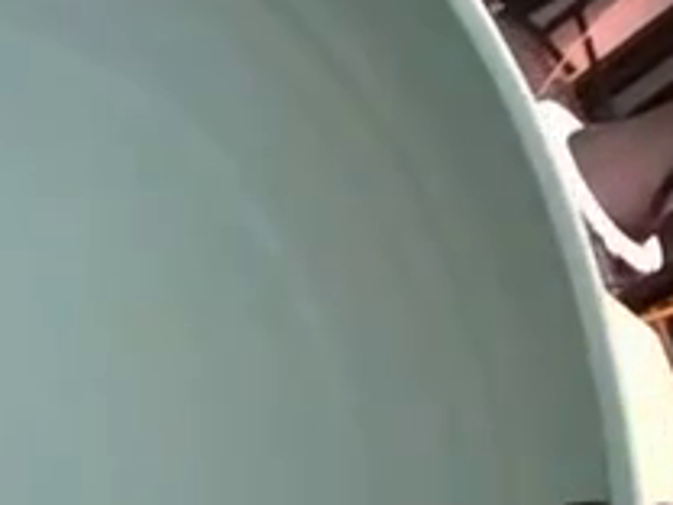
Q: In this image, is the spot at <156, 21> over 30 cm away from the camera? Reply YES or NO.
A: NO
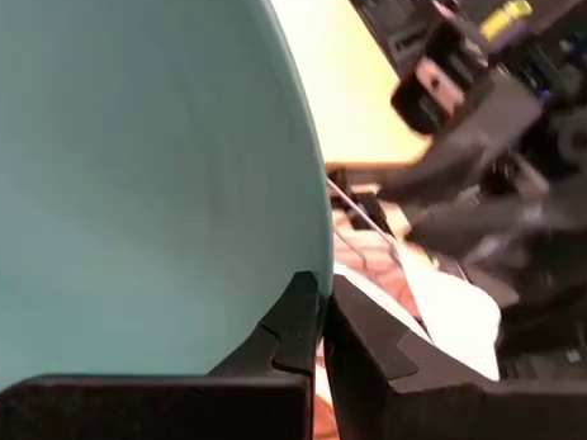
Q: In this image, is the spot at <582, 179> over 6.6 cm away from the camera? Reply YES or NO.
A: YES
